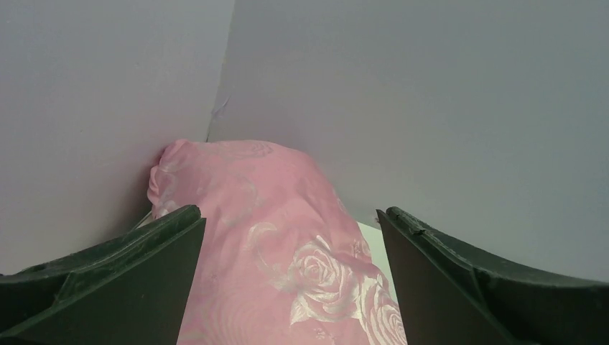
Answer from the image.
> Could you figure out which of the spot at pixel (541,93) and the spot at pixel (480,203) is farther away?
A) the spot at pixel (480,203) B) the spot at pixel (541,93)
A
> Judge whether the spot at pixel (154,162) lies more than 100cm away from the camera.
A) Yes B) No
B
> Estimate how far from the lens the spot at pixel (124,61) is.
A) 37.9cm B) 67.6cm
A
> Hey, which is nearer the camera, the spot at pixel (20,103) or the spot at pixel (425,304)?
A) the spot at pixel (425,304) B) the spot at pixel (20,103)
A
